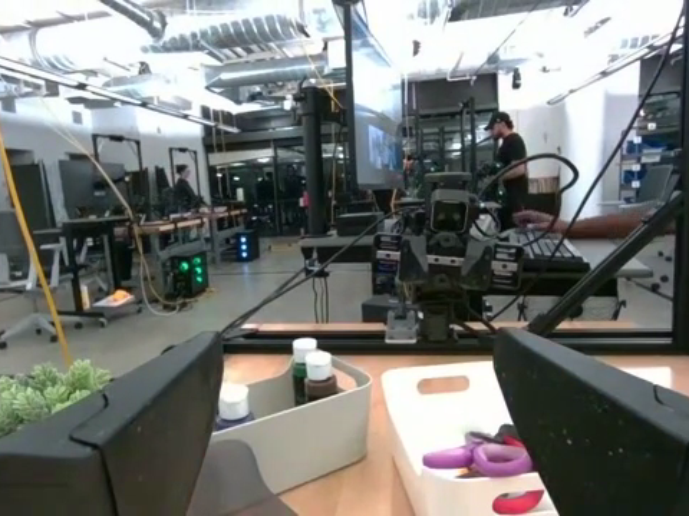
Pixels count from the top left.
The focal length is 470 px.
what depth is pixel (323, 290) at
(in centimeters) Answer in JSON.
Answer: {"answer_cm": 136.2}
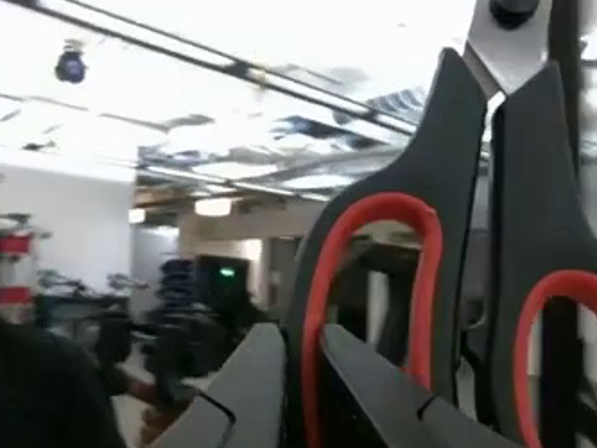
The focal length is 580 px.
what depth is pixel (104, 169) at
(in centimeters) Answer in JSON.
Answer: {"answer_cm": 450.2}
